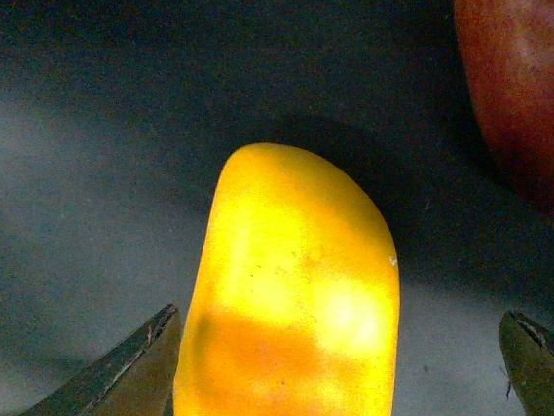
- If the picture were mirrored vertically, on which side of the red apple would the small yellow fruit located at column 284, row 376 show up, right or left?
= left
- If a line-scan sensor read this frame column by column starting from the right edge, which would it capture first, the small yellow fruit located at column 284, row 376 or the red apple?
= the red apple
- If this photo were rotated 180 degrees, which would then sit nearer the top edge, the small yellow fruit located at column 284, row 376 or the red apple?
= the small yellow fruit
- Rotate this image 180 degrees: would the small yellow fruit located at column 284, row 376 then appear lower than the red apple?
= no
